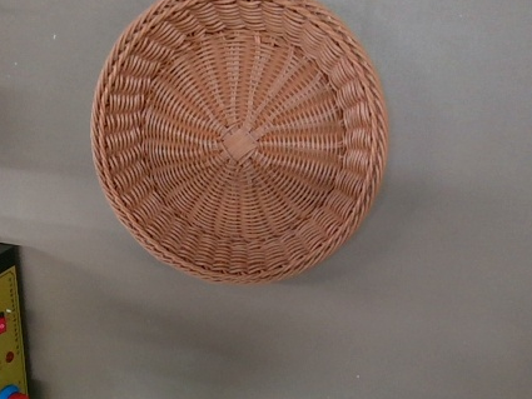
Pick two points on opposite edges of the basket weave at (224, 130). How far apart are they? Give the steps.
Real span ≈ 29.0 cm
Opposite edges: (92, 130), (386, 130)
Span in the image = 386 - 92 = 294 px
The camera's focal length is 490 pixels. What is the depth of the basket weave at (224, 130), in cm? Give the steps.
Distance = focal length * real span / span in the image = 490 * 29.0 / 294 = 48.3 cm
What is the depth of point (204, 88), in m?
0.50
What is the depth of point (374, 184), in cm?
47.2
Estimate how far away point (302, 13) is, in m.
0.43
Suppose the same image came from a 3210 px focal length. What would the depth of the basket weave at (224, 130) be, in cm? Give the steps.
Distance = focal length * real span / span in the image = 3210 * 29.0 / 294 = 316.6 cm
